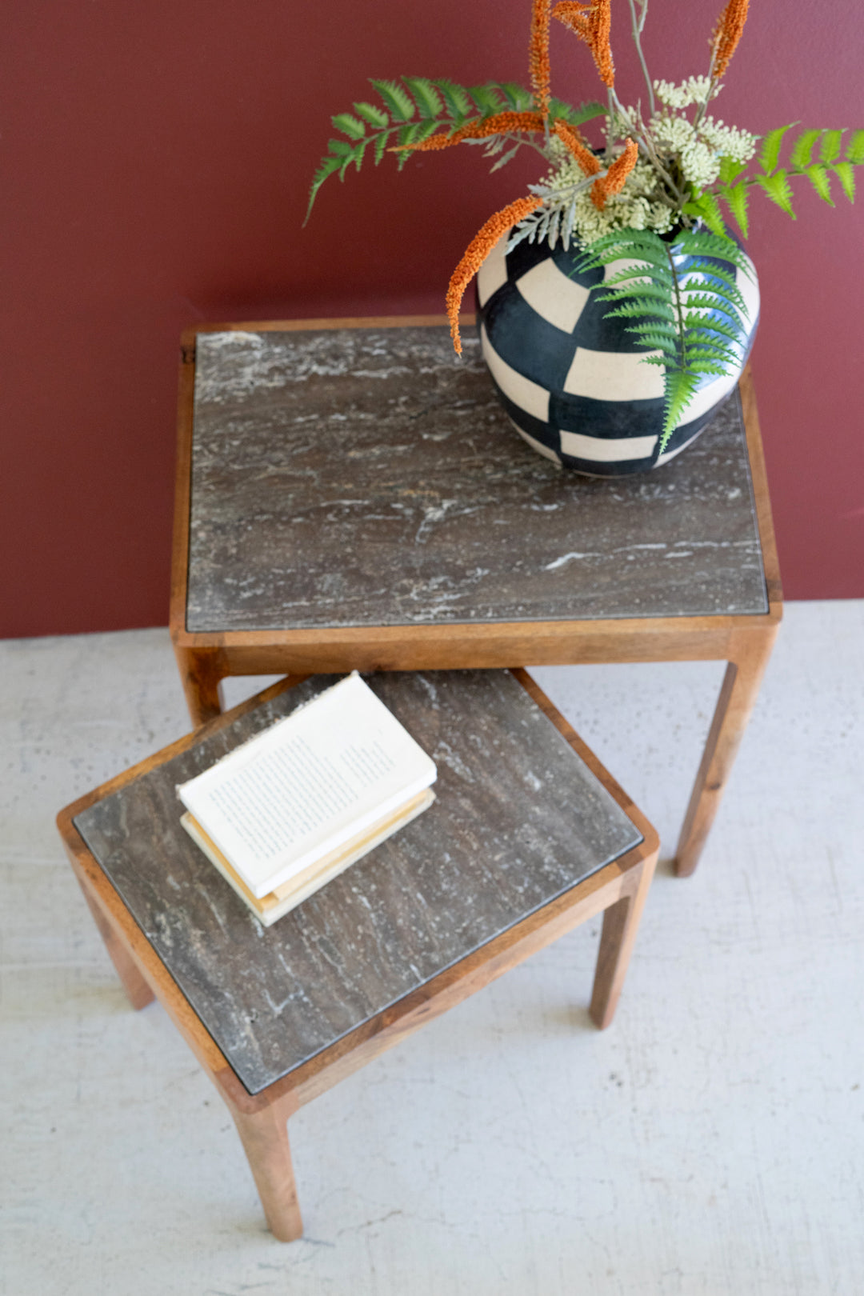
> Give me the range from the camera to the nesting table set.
About 150 cm from the camera.
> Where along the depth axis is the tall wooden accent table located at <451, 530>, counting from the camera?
Approximately 155 cm.
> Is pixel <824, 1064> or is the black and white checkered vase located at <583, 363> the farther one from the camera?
Pixel <824, 1064> is the more distant one.
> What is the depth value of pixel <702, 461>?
158 cm from the camera.
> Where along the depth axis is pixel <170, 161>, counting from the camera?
It's about 155 cm away.
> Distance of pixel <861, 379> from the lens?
Depth: 179 cm.
